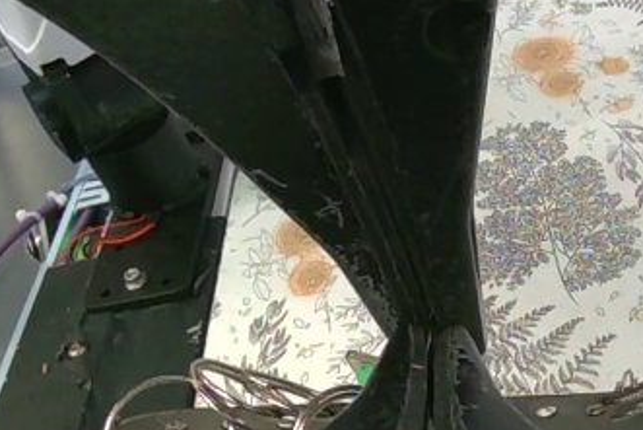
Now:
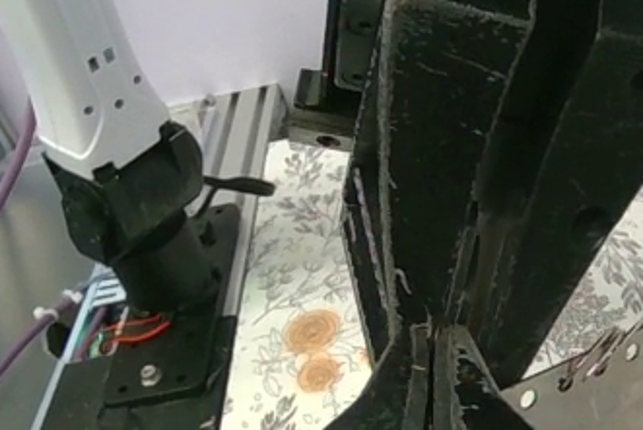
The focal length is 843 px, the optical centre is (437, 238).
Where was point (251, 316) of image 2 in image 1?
[241, 217]
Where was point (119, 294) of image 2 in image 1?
[103, 195]
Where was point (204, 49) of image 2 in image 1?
out of view
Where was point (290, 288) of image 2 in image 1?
hidden
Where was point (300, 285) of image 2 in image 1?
hidden
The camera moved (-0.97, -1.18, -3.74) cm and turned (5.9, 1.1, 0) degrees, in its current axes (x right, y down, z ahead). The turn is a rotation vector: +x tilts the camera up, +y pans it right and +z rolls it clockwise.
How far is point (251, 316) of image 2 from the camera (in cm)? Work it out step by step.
In image 1: (241, 217)
Lens distortion: small
Without the rotation = (241, 217) rotated by (-5.9, -1.1, 0) degrees = (223, 304)
Disparity in x = 223 - 251 = -28 px
Pixels from centre = 223 - 437 = -214 px
Depth = (focal length × move right - pixels from centre × move ahead) / disparity = (843 × (-0.97) - (-214) × (-3.74)) / (-28) = (-817.71 - 800.36) / (-28) = -1618.07 / (-28) = 57.8 cm
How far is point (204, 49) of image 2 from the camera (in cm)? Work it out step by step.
In image 1: out of view, so can't triangulate
Estimated depth ≈ 82.7 cm
